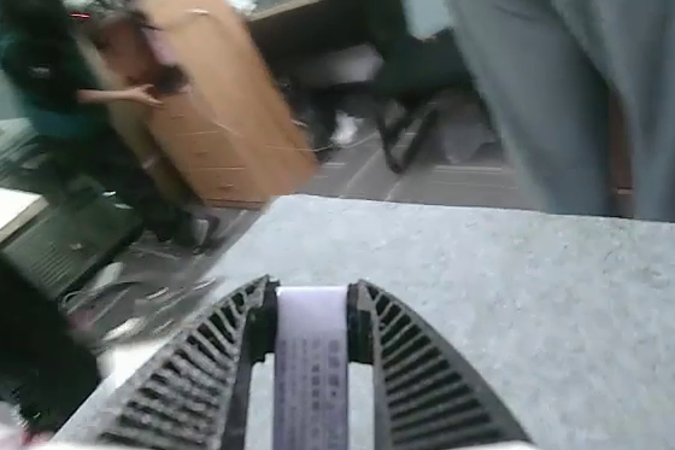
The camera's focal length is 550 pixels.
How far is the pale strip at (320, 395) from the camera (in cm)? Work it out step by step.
Real size ≈ 1.6 cm
Edges: (273, 395), (347, 395)
Size in pixels = 347 − 273 = 74 px
Distance = focal length × real size ÷ size in pixels = 550 × 1.6 ÷ 74 = 11.9 cm
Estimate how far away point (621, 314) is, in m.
0.425
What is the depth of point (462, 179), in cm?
182.2
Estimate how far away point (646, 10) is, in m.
0.541
